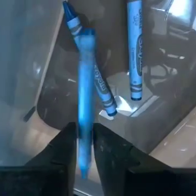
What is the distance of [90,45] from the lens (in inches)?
3.64

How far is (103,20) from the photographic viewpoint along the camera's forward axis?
0.408 ft

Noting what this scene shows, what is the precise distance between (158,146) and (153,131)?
0.061 ft

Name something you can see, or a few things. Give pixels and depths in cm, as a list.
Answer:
- grey bin (176, 70): 13.9 cm
- blue crayon (85, 103): 9.9 cm

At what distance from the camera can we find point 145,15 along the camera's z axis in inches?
4.79

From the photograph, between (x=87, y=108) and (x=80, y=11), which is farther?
(x=80, y=11)

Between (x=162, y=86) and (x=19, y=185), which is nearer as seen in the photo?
(x=19, y=185)

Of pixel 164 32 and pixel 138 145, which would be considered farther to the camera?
pixel 138 145

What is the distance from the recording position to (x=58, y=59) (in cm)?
14.1

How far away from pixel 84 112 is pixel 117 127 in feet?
0.255

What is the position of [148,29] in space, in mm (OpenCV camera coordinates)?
(33, -46, 126)

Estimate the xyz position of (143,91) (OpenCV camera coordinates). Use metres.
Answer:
(0.035, -0.005, 0.149)

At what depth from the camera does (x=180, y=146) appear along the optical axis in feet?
0.573

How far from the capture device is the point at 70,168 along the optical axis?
64 millimetres

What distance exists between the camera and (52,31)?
128mm

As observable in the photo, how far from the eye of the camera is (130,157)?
6.7cm

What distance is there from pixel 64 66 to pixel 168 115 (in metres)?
0.096

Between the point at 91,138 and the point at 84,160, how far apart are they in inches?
0.54
